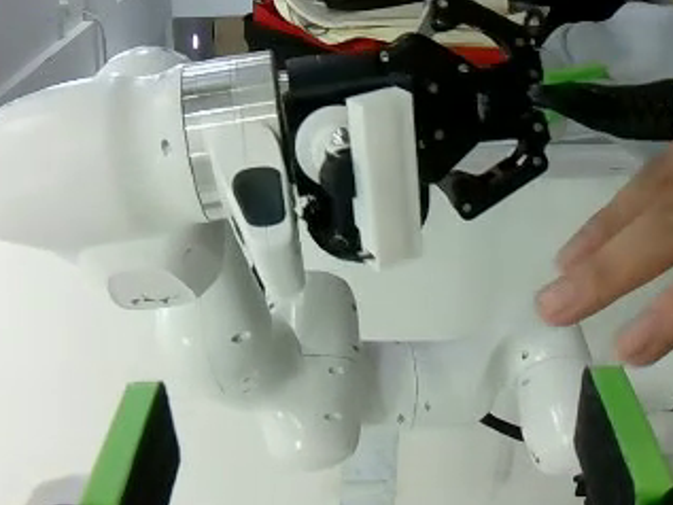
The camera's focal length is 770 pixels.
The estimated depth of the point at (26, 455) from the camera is 221 centimeters.
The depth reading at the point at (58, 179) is 40 centimeters.
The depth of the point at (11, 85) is 285 centimeters.
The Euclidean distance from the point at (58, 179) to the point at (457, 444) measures 197 centimeters.
